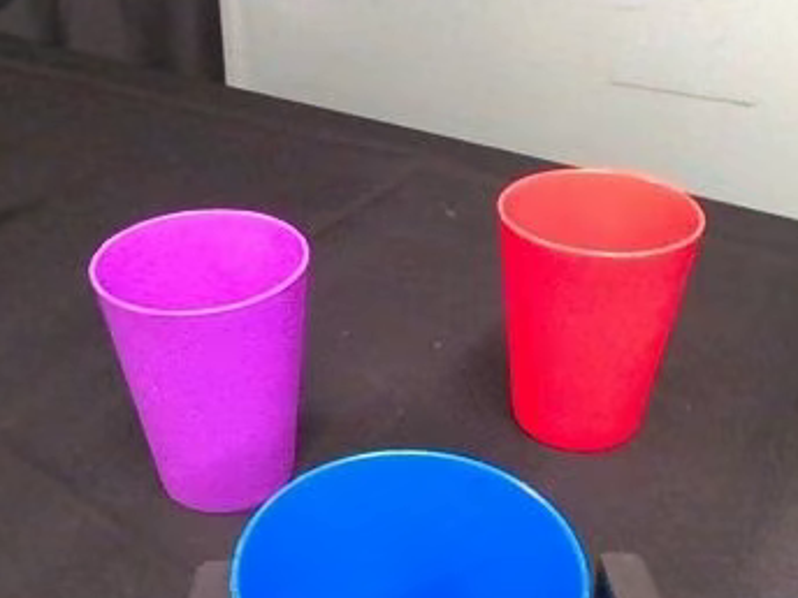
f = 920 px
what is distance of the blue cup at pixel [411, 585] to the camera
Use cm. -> 19.0 cm from the camera.
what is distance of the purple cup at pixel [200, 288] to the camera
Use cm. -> 30.2 cm from the camera.
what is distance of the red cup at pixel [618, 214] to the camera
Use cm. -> 31.8 cm from the camera.
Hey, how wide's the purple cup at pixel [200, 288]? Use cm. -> Somewhere near 5.3 cm.
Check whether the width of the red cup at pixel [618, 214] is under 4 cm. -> no
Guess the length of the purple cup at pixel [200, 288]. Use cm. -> I'd say 9.3 cm.
